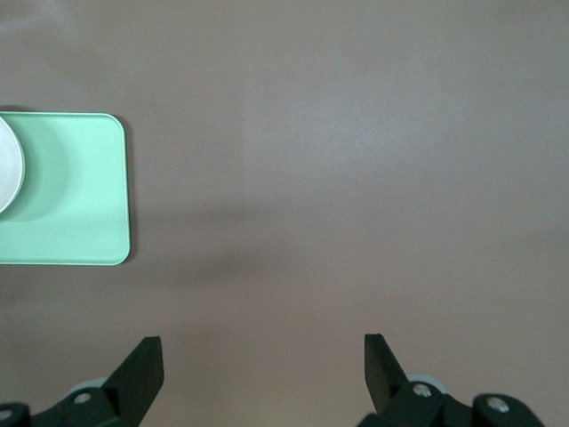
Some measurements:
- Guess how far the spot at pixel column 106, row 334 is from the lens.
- Somewhere near 64.6 centimeters.
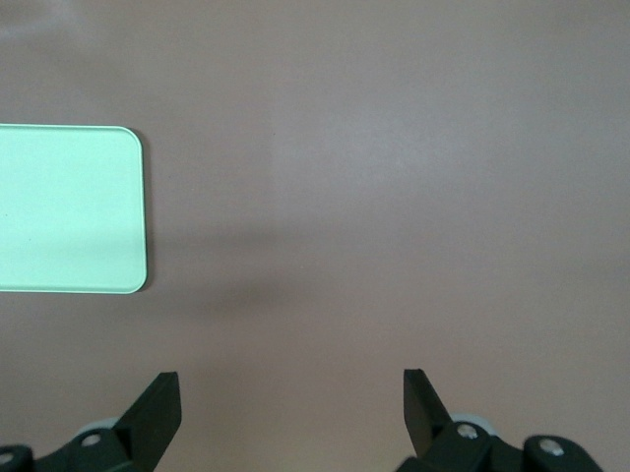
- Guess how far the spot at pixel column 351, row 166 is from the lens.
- Somewhere near 59.8 centimeters.
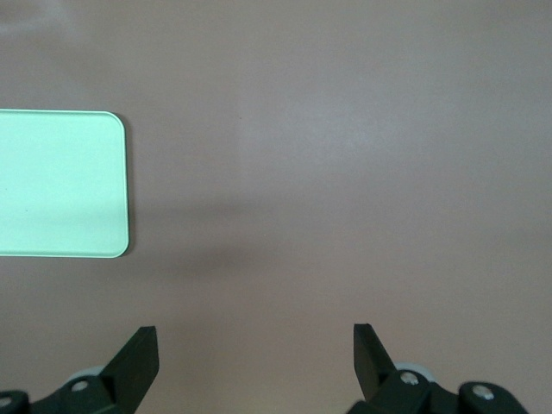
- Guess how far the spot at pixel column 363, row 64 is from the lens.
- Somewhere near 57.9 centimeters.
